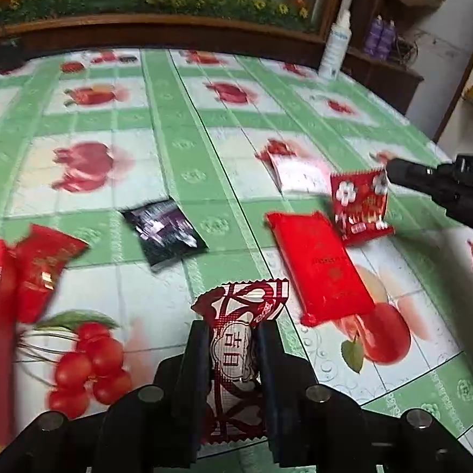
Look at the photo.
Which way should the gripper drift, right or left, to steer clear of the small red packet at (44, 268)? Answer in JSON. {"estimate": "right"}
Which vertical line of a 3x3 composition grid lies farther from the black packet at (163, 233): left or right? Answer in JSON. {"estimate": "right"}
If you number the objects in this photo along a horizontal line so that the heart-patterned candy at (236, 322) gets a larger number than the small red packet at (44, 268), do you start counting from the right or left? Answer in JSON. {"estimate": "left"}
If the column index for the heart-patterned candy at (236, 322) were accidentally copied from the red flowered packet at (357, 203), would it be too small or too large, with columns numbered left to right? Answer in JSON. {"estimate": "too large"}
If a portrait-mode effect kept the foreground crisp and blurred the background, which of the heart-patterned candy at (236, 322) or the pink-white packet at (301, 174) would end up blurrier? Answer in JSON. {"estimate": "the pink-white packet"}
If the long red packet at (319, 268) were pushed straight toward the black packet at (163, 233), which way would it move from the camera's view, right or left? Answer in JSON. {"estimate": "left"}
